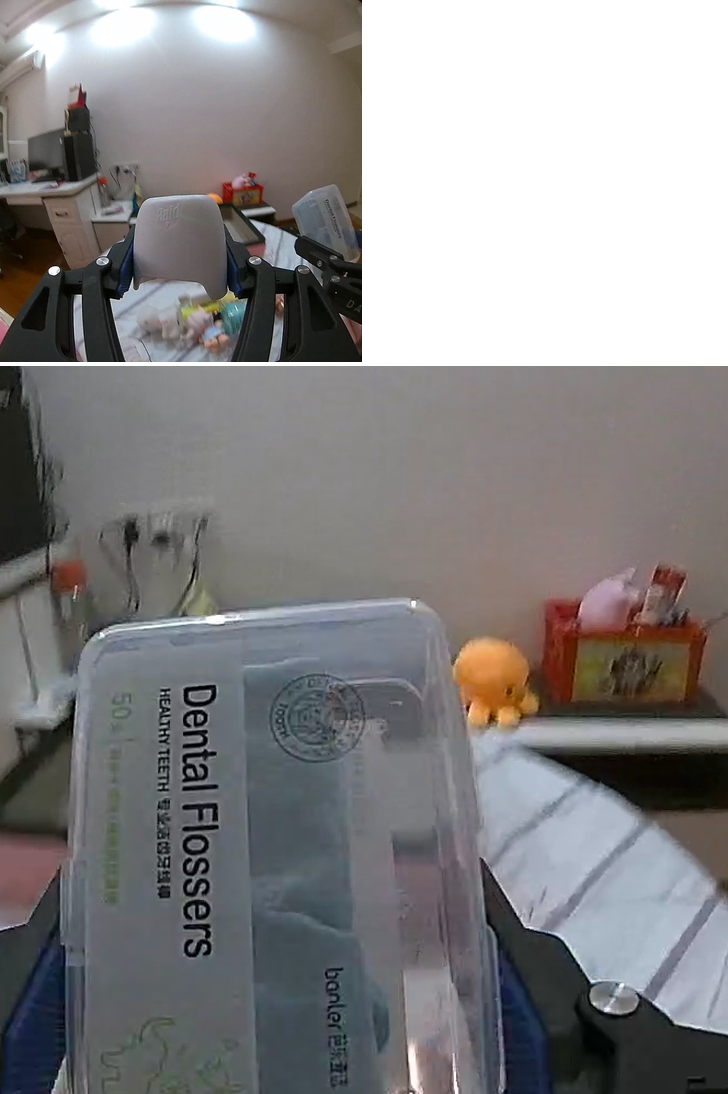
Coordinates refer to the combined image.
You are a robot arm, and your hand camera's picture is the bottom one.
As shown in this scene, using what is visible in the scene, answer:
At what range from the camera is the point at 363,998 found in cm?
8.7

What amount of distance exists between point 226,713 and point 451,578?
1403 millimetres

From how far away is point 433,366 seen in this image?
1.26 m

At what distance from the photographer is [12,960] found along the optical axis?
79 millimetres

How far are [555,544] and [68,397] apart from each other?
1153 millimetres

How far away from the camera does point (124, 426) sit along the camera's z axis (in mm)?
1341

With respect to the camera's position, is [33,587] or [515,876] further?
[33,587]

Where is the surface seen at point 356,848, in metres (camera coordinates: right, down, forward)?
(-0.001, 0.017, 0.097)

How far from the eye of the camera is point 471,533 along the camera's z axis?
4.610ft

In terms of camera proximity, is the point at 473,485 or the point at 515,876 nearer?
the point at 515,876

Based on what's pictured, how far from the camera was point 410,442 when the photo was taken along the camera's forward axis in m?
1.33

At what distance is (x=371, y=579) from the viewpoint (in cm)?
146.2

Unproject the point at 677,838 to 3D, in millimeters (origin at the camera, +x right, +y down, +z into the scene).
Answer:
(616, 212, 1214)

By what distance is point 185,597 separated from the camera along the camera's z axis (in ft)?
4.83

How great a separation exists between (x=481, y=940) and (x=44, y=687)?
1.44m

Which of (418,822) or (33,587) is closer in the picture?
(418,822)

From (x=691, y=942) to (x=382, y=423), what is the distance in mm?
1262
